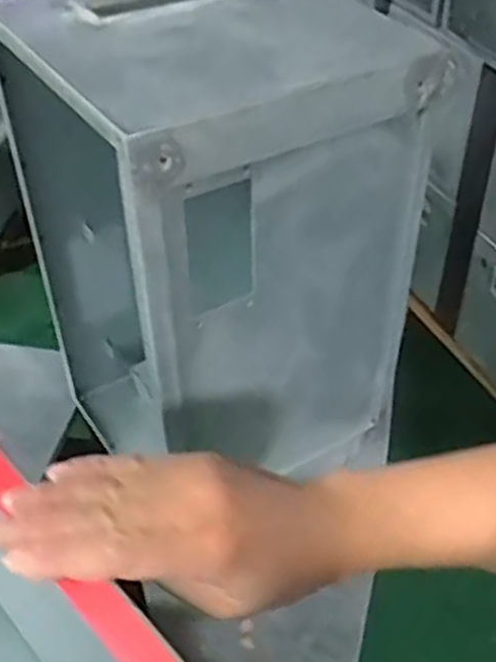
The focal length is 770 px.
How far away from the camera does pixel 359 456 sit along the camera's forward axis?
40.42 inches

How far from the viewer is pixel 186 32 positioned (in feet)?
2.30

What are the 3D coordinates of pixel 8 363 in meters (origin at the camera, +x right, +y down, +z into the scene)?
(-0.344, 0.048, 1.134)

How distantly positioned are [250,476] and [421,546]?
83mm

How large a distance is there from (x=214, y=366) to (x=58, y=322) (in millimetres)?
328

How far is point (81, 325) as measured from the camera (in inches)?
39.70

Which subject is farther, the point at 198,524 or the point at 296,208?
the point at 296,208

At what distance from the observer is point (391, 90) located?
2.158 feet

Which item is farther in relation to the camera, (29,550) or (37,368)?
(37,368)

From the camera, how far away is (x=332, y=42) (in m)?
0.66

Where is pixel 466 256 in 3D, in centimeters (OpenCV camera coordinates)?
(44.6, -15.2, 155.3)

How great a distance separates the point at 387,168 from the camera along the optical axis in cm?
72.9

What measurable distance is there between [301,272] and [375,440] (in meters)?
0.35

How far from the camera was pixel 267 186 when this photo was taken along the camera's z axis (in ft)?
2.16

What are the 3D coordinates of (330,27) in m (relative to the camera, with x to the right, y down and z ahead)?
(0.072, -0.262, 0.675)

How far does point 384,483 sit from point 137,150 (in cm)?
32.7

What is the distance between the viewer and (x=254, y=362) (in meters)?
0.77

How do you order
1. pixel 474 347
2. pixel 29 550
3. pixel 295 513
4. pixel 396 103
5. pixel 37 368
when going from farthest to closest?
pixel 474 347, pixel 37 368, pixel 396 103, pixel 295 513, pixel 29 550

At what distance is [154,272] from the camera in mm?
640

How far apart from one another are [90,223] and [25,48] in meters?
0.28

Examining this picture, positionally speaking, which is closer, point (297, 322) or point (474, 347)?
point (297, 322)

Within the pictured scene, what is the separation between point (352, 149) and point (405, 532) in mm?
427

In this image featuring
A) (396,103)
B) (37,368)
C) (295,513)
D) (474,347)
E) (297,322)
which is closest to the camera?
(295,513)
